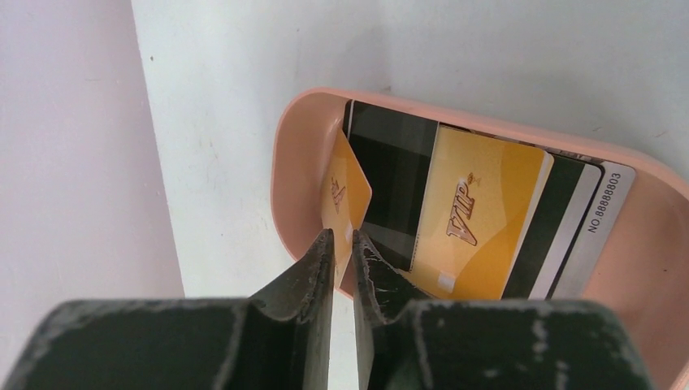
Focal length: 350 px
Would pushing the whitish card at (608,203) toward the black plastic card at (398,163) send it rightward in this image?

no

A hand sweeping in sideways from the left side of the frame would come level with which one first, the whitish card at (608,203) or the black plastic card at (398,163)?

the black plastic card

